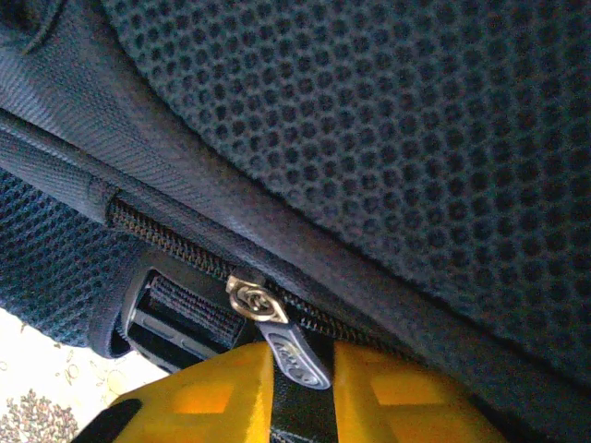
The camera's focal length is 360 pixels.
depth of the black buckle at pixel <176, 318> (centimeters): 9.5
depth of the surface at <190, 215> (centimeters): 7.1
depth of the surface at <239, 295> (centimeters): 7.7
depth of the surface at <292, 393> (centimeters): 9.7
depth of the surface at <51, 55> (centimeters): 6.6
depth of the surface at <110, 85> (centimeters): 6.2
